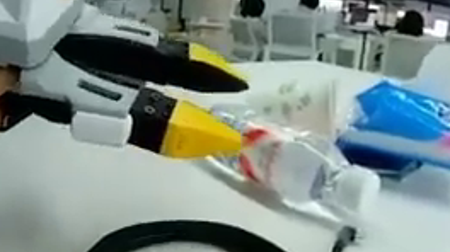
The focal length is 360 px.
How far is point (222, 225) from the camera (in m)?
0.23
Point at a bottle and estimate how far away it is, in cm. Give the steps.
Location: (292, 162)
Edge pixels: (278, 195), (302, 133)
Apparent size = √((302 − 278)² + (195 − 133)²) = 66 px
Actual size ≈ 5.3 cm
Depth = focal length × actual size ÷ apparent size = 360 × 5.3 ÷ 66 = 28.9 cm
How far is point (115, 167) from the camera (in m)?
0.32
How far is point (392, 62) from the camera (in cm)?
271.2
